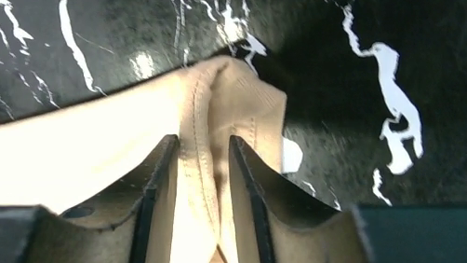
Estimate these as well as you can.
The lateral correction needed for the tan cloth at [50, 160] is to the left.
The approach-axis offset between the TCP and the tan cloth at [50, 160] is 36 millimetres.
